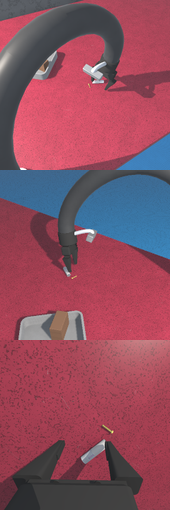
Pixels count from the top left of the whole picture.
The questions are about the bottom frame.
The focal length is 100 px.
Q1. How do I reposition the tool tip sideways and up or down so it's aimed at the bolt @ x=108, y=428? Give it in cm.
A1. Right 3.7 centimetres, up 1.3 centimetres.

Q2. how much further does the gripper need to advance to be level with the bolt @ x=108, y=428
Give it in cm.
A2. About 2.1 centimetres.

